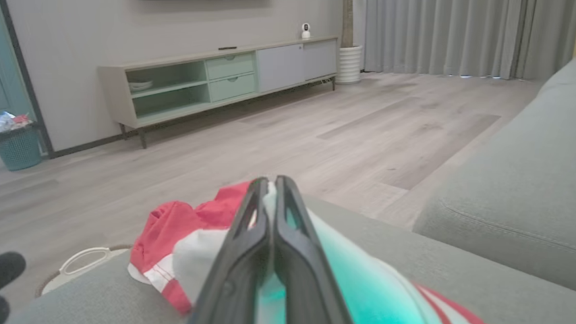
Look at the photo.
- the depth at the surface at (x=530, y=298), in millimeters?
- Depth: 316 millimeters.
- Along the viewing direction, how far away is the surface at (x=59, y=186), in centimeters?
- Depth: 156.1 centimeters.
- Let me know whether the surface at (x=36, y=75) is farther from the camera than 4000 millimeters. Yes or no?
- no
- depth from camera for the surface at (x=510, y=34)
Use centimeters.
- Roughly 301.7 centimeters from the viewpoint.
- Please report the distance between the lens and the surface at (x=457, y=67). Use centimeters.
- The camera is 344.1 centimeters from the surface at (x=457, y=67).
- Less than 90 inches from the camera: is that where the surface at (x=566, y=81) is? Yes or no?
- yes
